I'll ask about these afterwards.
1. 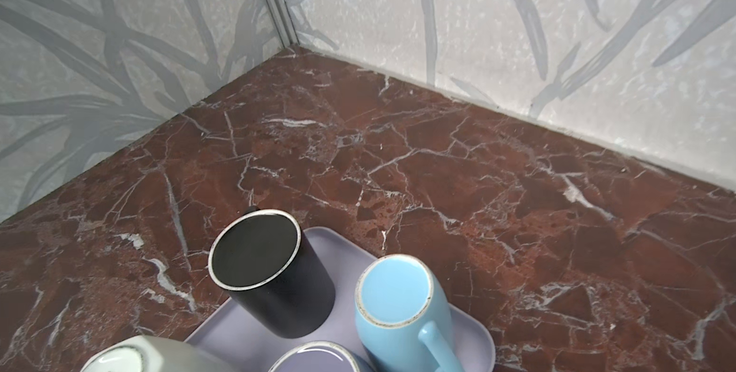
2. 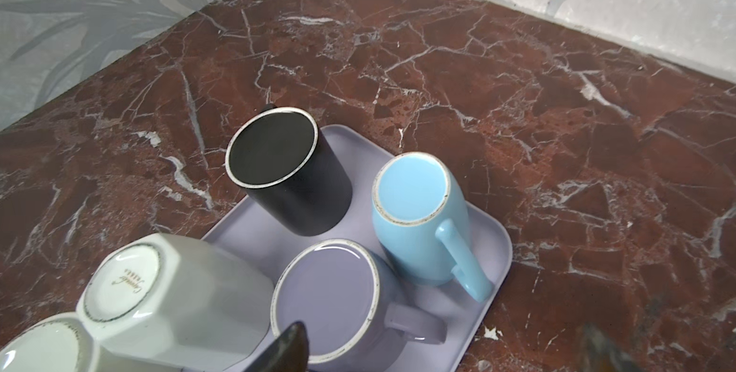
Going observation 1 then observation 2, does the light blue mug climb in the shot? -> yes
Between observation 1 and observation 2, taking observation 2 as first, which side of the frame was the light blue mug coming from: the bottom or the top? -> the top
